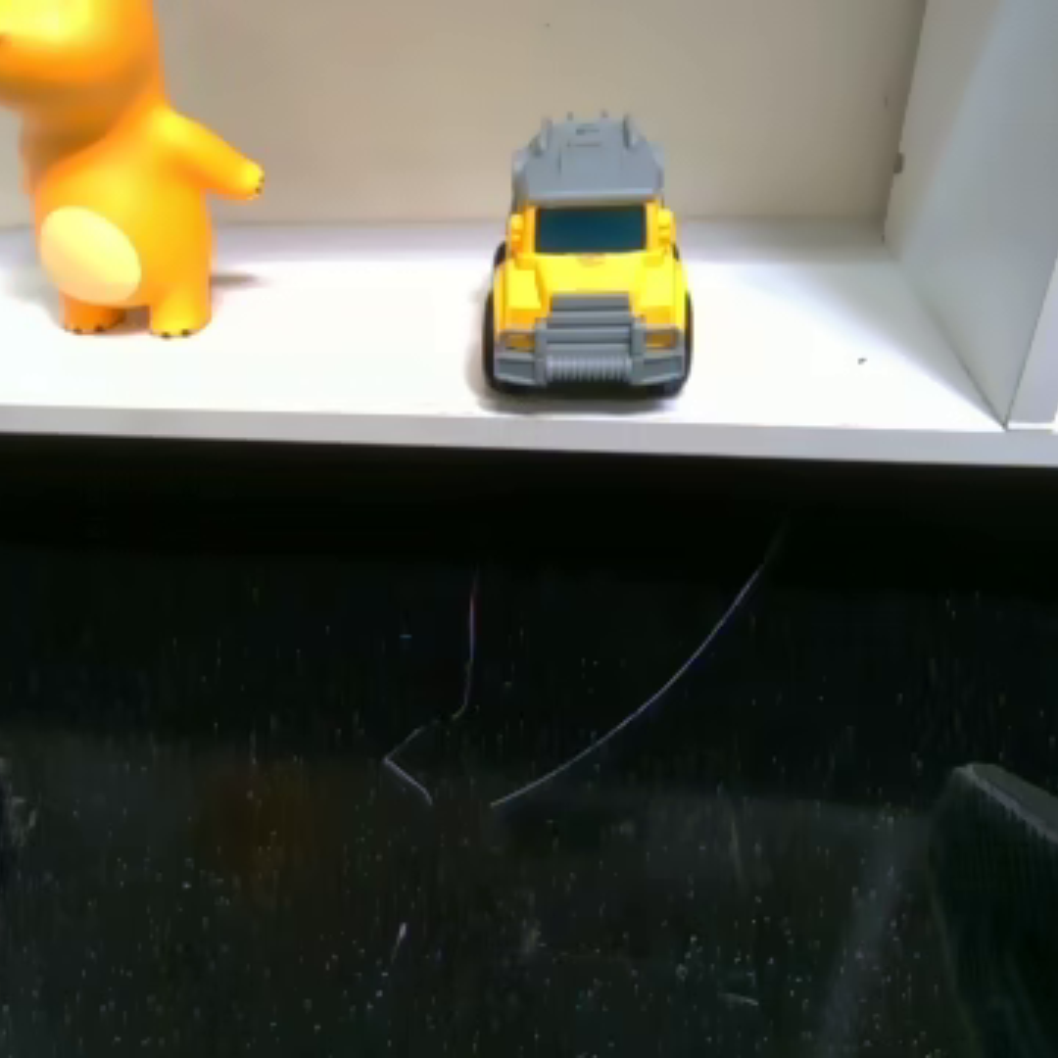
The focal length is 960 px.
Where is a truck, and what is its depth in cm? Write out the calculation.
Location: (589, 263)
Endpoints: (497, 251), (679, 258)
Apparent span = √((679 − 497)² + (258 − 251)²) = 182 px
Real span ≈ 5.3 cm
Depth = focal length × real span ÷ apparent span = 960 × 5.3 ÷ 182 = 28.0 cm
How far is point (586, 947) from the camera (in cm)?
24.4
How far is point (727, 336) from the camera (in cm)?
33.3
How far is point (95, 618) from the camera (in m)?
0.374
